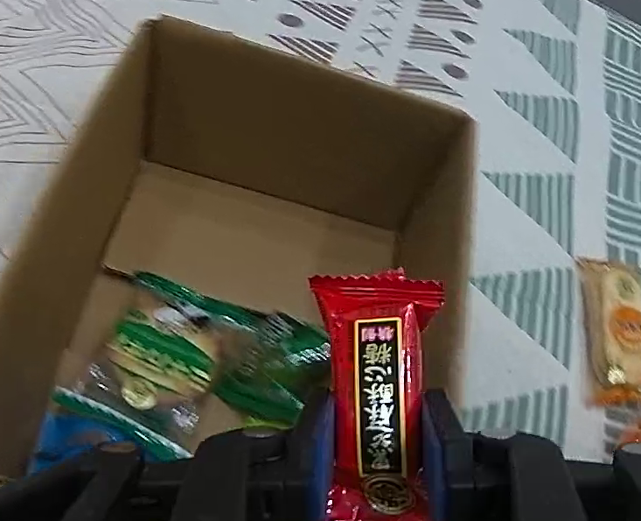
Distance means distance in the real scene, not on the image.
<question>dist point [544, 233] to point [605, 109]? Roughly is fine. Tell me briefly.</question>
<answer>The distance from point [544, 233] to point [605, 109] is 16 cm.</answer>
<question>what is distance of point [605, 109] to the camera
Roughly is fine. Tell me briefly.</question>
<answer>Point [605, 109] is at a depth of 48 cm.</answer>
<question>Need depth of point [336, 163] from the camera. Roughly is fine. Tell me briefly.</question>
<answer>The depth of point [336, 163] is 31 cm.</answer>
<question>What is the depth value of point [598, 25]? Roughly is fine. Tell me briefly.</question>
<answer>The z-distance from the camera to point [598, 25] is 54 cm.</answer>
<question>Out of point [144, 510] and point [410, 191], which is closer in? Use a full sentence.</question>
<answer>Of point [410, 191] and point [144, 510], the one nearer the lens is point [144, 510].</answer>
